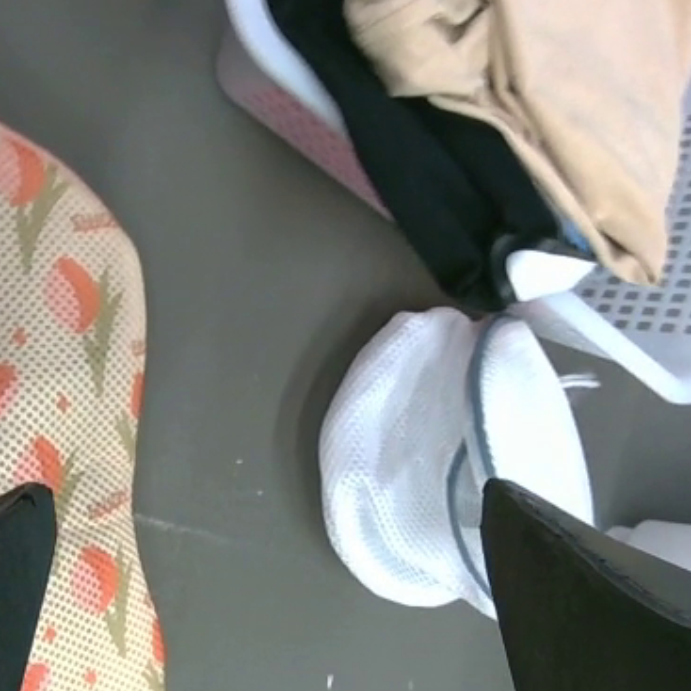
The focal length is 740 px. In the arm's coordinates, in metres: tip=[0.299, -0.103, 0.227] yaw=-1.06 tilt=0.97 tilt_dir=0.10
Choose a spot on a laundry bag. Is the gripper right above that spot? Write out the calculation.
Laundry bag: pixel (449, 403)
Where the gripper would land: (60, 447)
Offset right in the picture ~ 0.195 m
Offset up in the picture ~ 0.015 m
Picture right, in the arm's axes = (cos(yaw), sin(yaw)) = (cos(-1.06), sin(-1.06)) = (0.489, -0.872)
Picture up, in the arm's axes = (-sin(yaw), cos(yaw)) = (0.872, 0.489)
Move = offset right * picture right + offset up * picture up = 0.195 * (0.489, -0.872) + 0.015 * (0.872, 0.489) = (0.108, -0.163) m
Target = tip + move = (0.299, -0.103) + (0.108, -0.163) = (0.407, -0.266) m
Distance to move = sqrt(0.108**2 + (-0.163)**2) = 0.196 m
Lined up (within 0.02 m)? 0.196 >= 0.02, so no
